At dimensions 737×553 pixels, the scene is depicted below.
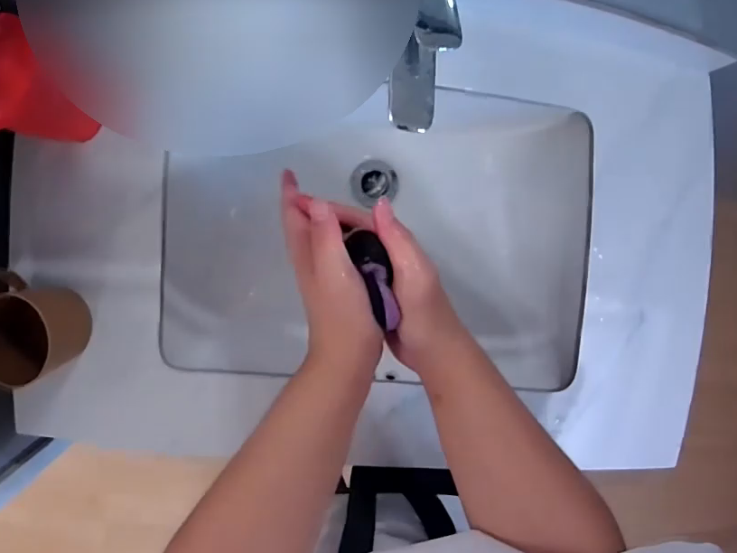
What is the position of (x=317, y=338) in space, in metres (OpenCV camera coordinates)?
(-0.036, 0.043, 0.388)

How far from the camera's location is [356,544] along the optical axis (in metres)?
0.44

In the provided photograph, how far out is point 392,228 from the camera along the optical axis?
378 millimetres

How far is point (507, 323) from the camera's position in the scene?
2.058 ft

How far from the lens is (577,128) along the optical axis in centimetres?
55.9

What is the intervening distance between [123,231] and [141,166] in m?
0.07

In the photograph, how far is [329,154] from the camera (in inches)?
26.30

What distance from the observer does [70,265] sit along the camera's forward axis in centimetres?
51.6

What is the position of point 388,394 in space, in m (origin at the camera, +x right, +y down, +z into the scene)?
(0.022, 0.120, 0.564)

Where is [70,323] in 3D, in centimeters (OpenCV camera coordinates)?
(-30.4, 4.3, 51.2)

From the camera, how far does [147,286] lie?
1.724ft

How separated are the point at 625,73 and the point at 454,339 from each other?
1.254 feet

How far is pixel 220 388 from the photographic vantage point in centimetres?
55.8

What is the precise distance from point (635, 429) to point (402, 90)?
0.45 m

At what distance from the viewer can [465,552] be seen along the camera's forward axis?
36.2 cm
